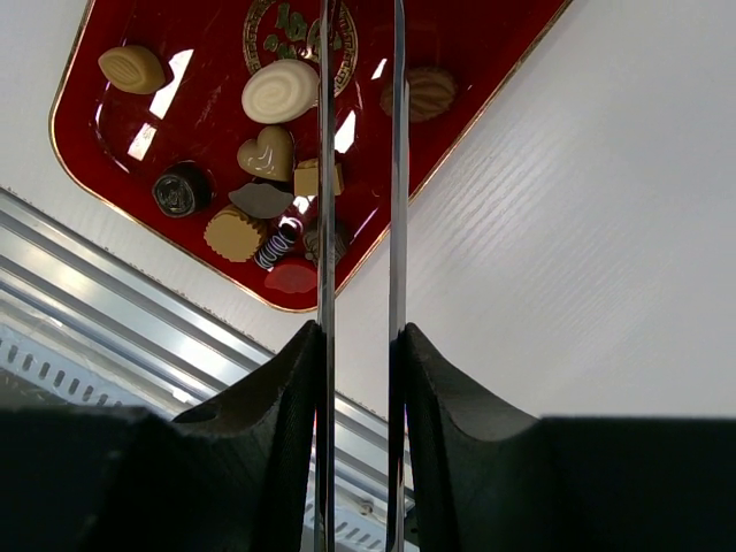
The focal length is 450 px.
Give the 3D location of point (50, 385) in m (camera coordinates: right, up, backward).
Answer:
(-0.229, -0.079, -0.319)

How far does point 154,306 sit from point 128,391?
0.08m

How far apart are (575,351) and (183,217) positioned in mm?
245

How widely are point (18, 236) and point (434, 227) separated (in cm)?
24.8

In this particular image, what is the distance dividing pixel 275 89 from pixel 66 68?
0.10m

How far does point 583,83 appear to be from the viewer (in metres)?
0.21

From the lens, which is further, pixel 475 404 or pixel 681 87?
pixel 681 87

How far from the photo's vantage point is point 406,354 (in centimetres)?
11.7

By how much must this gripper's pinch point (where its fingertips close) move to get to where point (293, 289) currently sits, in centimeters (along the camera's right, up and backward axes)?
(-4.0, 1.0, -10.6)

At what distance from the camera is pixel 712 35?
20.1 cm

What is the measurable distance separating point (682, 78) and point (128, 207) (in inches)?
11.14

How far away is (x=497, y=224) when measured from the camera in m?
0.25

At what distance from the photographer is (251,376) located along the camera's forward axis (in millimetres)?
94

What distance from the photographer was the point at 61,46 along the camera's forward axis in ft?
0.72

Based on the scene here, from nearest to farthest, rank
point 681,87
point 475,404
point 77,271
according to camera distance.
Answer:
point 475,404 < point 681,87 < point 77,271

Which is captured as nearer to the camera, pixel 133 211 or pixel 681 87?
pixel 681 87

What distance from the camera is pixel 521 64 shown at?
0.638 ft

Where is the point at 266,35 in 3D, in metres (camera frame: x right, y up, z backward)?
(-0.049, 0.113, -0.210)

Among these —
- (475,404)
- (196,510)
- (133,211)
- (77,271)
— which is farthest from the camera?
(77,271)

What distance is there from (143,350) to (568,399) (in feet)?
0.94

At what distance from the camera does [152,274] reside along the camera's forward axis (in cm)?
27.5

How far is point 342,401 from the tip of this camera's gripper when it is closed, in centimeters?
17.5

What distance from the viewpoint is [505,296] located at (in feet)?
0.87

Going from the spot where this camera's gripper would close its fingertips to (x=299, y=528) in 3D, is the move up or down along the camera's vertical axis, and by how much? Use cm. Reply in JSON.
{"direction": "down", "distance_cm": 3.2}

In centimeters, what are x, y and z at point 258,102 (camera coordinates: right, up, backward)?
(-5.3, 8.2, -21.2)

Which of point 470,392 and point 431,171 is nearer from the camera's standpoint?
point 470,392

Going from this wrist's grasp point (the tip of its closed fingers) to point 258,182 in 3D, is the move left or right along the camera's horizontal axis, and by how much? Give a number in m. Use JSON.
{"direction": "left", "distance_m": 0.055}
